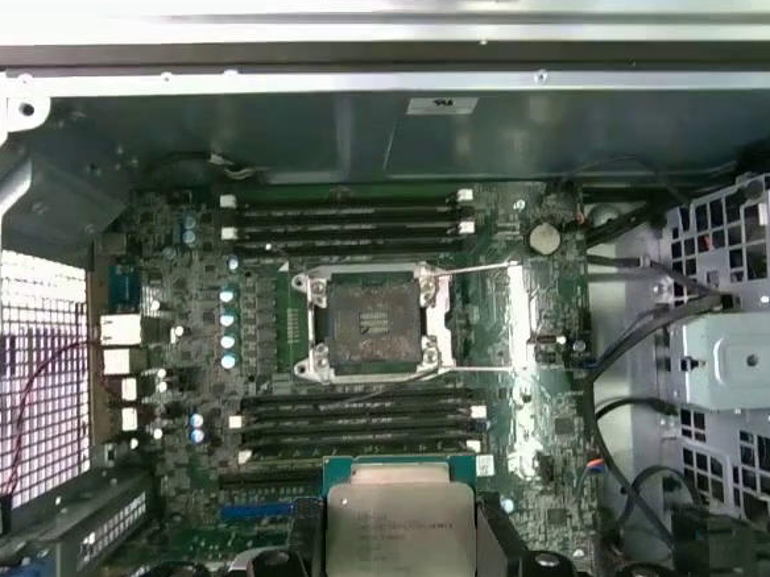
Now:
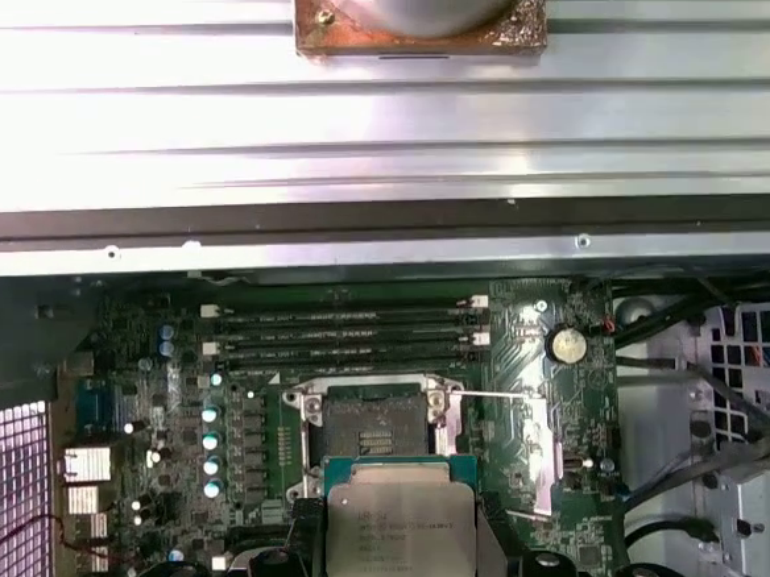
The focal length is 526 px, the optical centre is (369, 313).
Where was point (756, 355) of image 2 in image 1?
[706, 241]
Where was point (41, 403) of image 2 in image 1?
[82, 271]
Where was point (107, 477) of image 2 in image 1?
[137, 343]
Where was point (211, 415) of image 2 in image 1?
[228, 295]
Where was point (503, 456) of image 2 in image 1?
[486, 337]
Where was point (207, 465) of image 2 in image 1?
[224, 340]
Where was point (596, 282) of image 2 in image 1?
[568, 179]
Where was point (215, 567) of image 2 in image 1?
[232, 427]
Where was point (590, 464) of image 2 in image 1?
[563, 341]
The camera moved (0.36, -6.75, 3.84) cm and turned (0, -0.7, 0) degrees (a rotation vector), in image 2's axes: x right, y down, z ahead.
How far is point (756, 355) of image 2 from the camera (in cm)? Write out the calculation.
Match in image 1: (706, 241)
Lens distortion: small
Corrected for the turn = (706, 241) rotated by (0, 0.7, 0) degrees = (715, 240)
Parallax in y = 240 − 355 = -115 px
Pixels from centre = 240 − 313 = -73 px
Depth = (focal length × move down − pixels from centre × move ahead) ÷ parallax = (526 × (-6.75) − (-73) × 3.84) ÷ (-115) = (-3550.5 − (-280.32)) ÷ (-115) = -3270.18 ÷ (-115) = 28.4 cm
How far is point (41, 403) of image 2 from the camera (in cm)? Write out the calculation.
Match in image 1: (82, 271)
Lens distortion: small
Corrected for the turn = (82, 271) rotated by (0, 0.7, 0) degrees = (90, 271)
Parallax in y = 271 − 403 = -132 px
Pixels from centre = 271 − 313 = -42 px
Depth = (focal length × move down − pixels from centre × move ahead) ÷ parallax = (526 × (-6.75) − (-42) × 3.84) ÷ (-132) = (-3550.5 − (-161.28)) ÷ (-132) = -3389.22 ÷ (-132) = 25.7 cm
